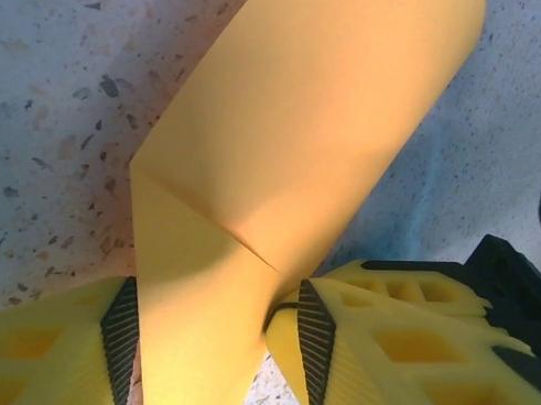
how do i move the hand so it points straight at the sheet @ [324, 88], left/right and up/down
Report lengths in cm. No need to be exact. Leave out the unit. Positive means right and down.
3, -3

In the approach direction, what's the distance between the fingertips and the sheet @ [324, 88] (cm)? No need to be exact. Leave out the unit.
5

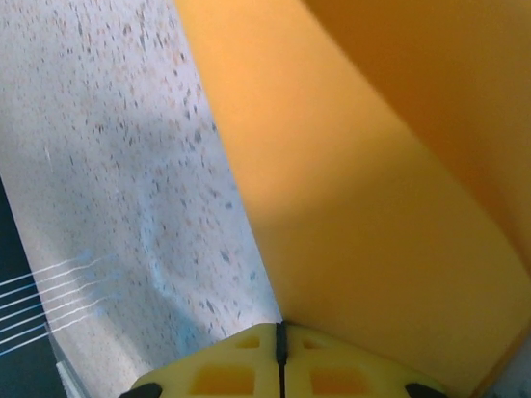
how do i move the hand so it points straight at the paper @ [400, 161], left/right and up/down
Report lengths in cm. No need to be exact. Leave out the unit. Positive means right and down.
2, -5

